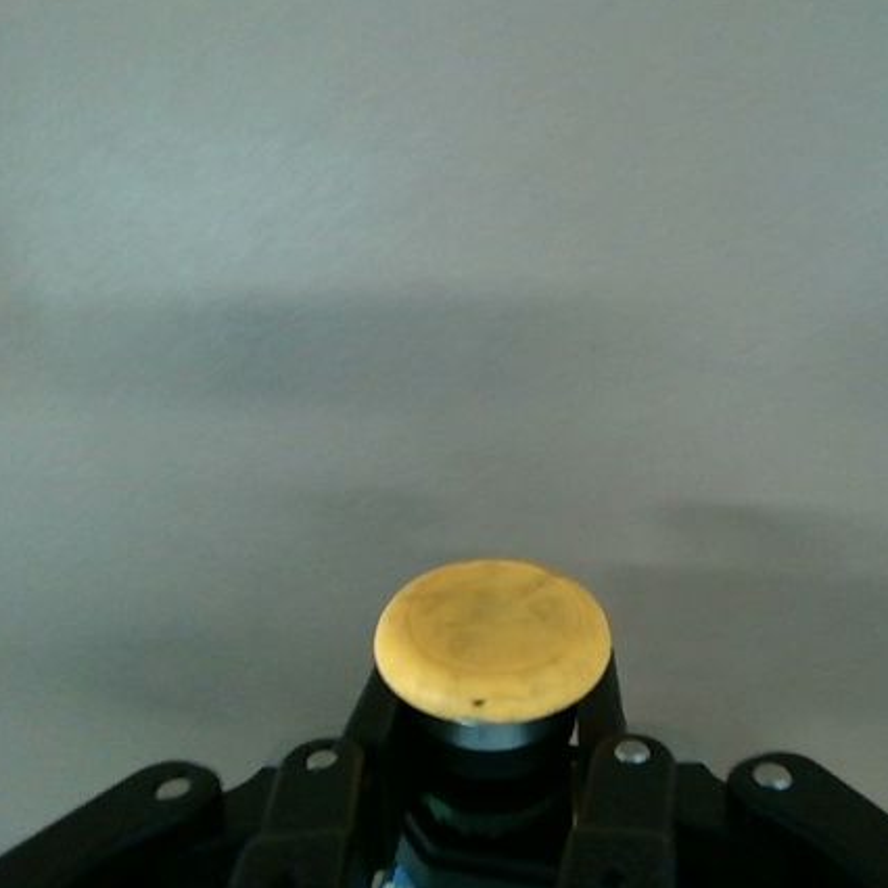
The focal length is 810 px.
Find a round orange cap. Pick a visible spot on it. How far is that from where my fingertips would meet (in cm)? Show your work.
Where the fingertips would meet: pixel (497, 688), depth ≈ 16.4 cm
Round orange cap: pixel (494, 638), depth ≈ 13.9 cm
Forward = object depth − fingertip depth = 13.9 − 16.4 = -2.5 cm
Right of the fingertips ≈ 0.1 cm
Down from the fingertips ≈ -1.8 cm
Straight-line distance = √(forward² + right² + down²) = √((-2.5)² + 0.1² + (-1.8)²) = 3.1 cm
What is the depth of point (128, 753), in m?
0.266
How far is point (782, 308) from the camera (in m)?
0.202
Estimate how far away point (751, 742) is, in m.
0.221
